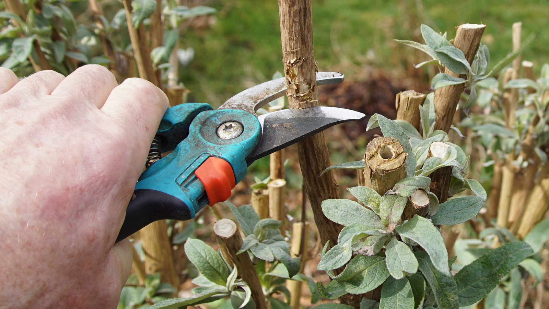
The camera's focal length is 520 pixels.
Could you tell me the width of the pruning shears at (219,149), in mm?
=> Approximately 50 mm.
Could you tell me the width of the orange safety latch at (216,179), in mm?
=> Approximately 19 mm.
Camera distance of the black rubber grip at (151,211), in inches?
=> Approximately 10.8 in.
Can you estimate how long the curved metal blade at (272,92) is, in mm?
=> Approximately 80 mm.
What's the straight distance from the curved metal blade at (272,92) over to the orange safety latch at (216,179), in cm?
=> Approximately 7.2 cm.
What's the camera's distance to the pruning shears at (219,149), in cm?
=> Approximately 29.3 cm.
